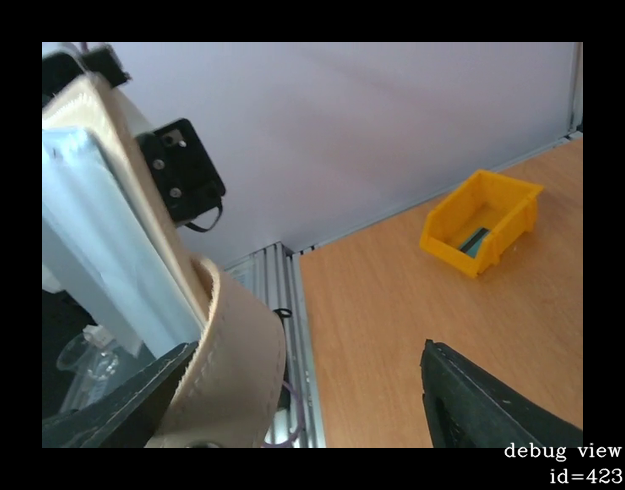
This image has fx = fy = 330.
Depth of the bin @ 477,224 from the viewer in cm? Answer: 62.6 centimeters
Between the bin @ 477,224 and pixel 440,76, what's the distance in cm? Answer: 29.0 centimeters
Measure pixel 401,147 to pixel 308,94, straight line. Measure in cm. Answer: 23.2 centimeters
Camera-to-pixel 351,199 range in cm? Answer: 78.4 centimeters
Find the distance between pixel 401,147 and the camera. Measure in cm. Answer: 71.3 centimeters
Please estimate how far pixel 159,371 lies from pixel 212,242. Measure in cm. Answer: 77.3 centimeters
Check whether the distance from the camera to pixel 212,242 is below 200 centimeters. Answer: yes
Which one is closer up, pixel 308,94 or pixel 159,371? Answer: pixel 159,371
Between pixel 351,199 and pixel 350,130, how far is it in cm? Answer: 16.8 centimeters
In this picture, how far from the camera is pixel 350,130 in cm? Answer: 67.5 centimeters
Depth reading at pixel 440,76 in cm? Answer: 62.7 centimeters
